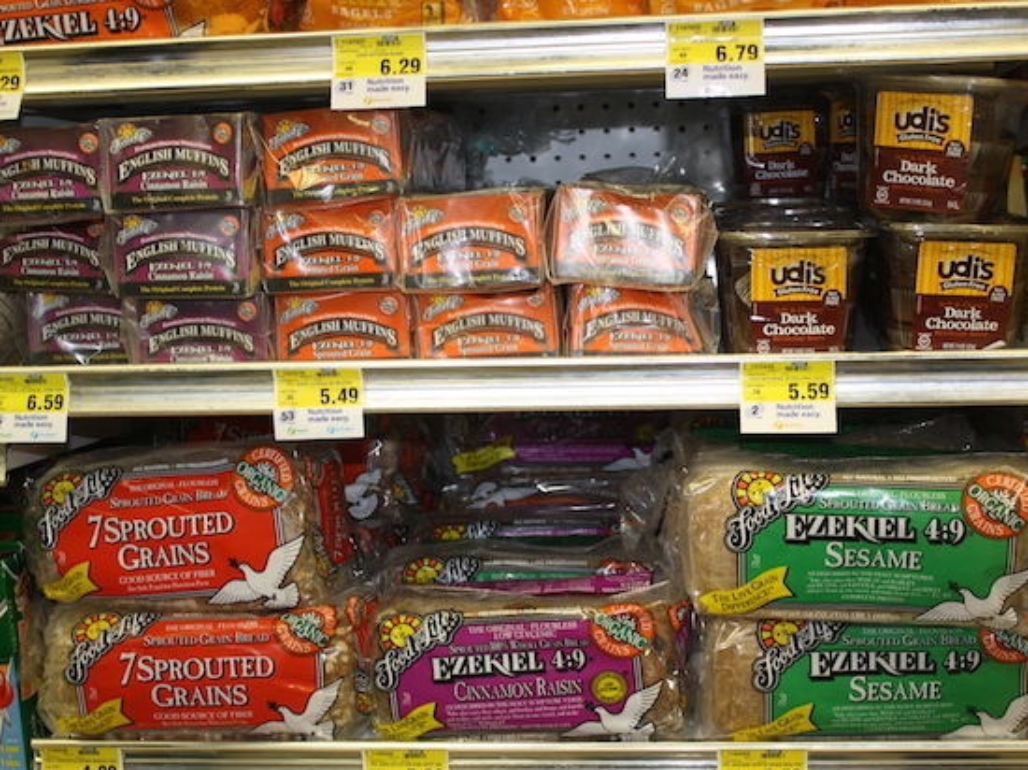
the point at column 524, row 428 or the metal shelf edge located at column 571, row 380 farther away = the point at column 524, row 428
depth at the udi's dark chocolate container located at column 939, row 146 = 79 cm
the orange english muffins package located at column 630, row 236 depth (from camera) = 82 cm
the green sesame bread package located at column 864, row 535 z-depth = 81 cm
